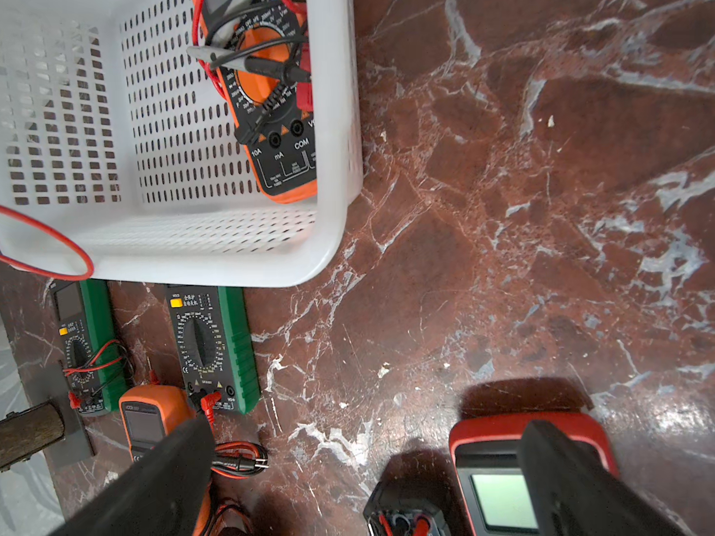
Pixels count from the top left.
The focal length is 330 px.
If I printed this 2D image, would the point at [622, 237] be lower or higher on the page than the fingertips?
Higher.

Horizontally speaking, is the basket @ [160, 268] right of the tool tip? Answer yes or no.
No.

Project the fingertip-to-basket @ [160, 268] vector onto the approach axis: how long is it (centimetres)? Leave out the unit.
10.1

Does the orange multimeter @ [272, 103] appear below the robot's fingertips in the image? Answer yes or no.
No.

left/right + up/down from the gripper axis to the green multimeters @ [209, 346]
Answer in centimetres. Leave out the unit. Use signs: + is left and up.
(+14.3, -12.6)

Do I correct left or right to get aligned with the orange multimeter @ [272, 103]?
left

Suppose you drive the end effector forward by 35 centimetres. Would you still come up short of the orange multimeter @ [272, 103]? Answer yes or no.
No.

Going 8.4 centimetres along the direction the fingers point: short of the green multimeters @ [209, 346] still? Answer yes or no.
Yes.

